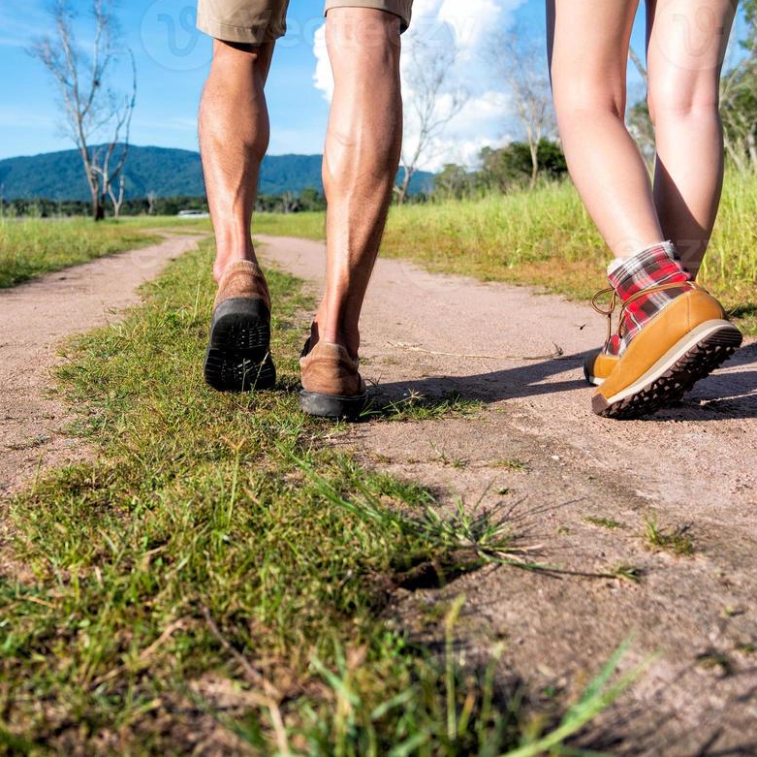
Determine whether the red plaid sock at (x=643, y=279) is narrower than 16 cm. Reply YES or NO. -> YES
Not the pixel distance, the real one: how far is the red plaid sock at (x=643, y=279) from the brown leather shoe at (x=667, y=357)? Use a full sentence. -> The distance of the red plaid sock at (x=643, y=279) from the brown leather shoe at (x=667, y=357) is about 12 cm.
